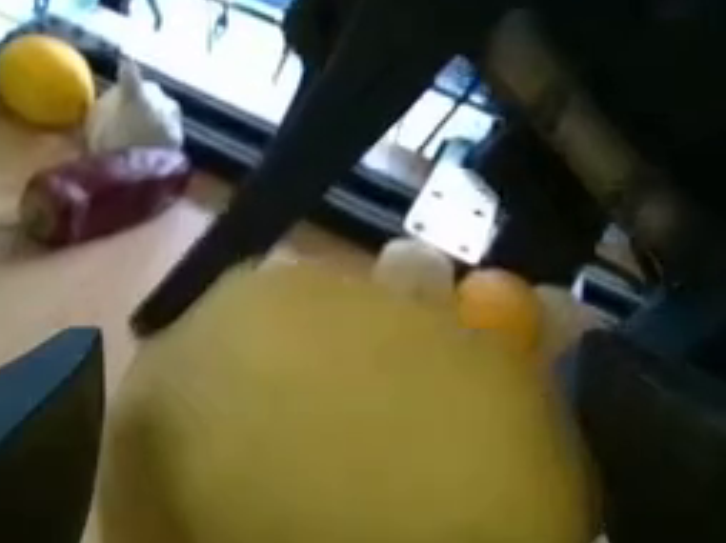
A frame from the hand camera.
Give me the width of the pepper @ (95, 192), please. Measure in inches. The pepper @ (95, 192): about 1.6 inches.
